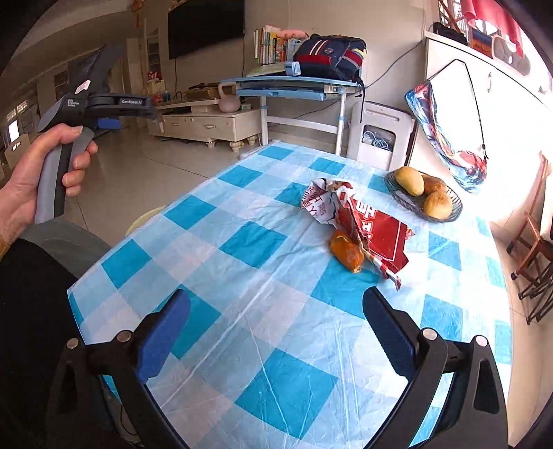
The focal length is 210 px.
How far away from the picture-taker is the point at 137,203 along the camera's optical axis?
3.585 feet

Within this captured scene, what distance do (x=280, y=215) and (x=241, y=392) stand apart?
21.1 centimetres

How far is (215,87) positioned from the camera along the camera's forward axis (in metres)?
1.34

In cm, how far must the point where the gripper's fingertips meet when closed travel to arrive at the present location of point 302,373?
7.5

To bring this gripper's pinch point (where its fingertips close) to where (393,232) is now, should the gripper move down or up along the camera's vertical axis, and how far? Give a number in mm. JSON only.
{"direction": "up", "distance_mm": 35}

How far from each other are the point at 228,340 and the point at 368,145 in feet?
4.14

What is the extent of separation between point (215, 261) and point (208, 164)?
136.7cm

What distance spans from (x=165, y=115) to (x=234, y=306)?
92.39 inches

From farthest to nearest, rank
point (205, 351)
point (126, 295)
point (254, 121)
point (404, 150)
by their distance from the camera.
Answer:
point (254, 121), point (404, 150), point (126, 295), point (205, 351)

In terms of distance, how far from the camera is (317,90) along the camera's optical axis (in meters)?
0.89

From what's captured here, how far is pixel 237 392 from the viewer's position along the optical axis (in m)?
0.12

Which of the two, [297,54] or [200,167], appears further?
[200,167]

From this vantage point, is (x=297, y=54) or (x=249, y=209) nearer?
(x=249, y=209)

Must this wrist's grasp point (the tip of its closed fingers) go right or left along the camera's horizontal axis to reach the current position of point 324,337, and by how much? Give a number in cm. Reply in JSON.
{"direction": "right", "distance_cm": 3.9}

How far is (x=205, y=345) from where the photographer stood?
0.15 meters

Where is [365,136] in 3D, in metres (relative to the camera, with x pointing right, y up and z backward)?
(0.530, 0.567, -1.092)

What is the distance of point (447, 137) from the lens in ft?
2.46

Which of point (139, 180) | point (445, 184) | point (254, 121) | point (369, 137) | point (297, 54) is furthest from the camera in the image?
point (254, 121)

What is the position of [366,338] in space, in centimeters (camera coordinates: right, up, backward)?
(7.7, -9.1, -15.4)

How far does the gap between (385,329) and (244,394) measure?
0.377 feet

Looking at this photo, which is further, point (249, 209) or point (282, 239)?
point (249, 209)

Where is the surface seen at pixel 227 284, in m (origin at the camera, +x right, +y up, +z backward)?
(-0.047, -0.051, -0.199)

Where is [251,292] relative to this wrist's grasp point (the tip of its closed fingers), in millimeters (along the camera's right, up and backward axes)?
(-24, -20, -64)

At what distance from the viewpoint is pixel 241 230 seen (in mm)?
255

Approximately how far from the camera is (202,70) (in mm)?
1625

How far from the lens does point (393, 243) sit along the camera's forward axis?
20.5cm

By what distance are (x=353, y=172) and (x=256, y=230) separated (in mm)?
226
